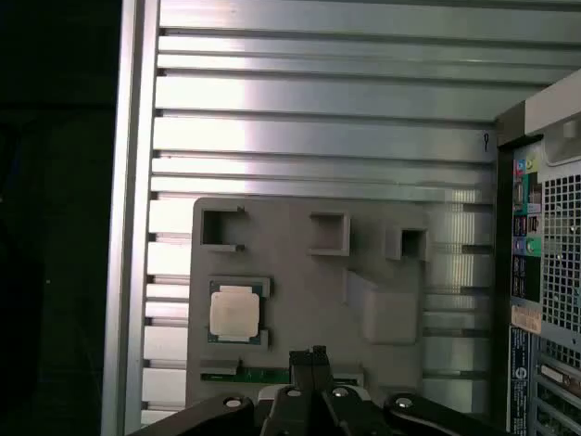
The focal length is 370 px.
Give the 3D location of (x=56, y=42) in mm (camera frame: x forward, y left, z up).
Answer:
(1177, 758, 568)

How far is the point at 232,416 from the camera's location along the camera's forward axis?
0.333 feet

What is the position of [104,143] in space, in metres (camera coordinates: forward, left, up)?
(1.183, 0.604, 0.242)

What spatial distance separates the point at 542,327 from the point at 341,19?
32.4 cm

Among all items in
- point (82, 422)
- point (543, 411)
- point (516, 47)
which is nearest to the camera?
point (543, 411)

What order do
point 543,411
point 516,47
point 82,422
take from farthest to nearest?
point 82,422 → point 516,47 → point 543,411

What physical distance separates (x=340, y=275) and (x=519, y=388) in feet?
0.620

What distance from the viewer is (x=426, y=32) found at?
357 mm

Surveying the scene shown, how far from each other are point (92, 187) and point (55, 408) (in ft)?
2.352

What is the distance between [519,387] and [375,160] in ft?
0.796

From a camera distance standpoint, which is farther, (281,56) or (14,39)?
(14,39)

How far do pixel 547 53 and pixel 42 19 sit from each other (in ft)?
4.660

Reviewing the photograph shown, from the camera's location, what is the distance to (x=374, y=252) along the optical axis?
13.50 inches

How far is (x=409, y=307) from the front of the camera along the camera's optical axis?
202 mm

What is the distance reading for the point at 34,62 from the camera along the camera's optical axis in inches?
46.34

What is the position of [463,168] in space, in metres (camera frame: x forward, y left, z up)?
(0.353, -0.166, 0.047)

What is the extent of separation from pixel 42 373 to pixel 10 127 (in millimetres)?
776

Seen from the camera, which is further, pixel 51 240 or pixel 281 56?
pixel 51 240

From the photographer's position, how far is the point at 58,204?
3.857ft

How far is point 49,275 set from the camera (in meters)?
1.163

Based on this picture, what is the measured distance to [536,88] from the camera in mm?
355

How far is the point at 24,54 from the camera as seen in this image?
1.177 meters

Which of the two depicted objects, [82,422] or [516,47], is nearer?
[516,47]
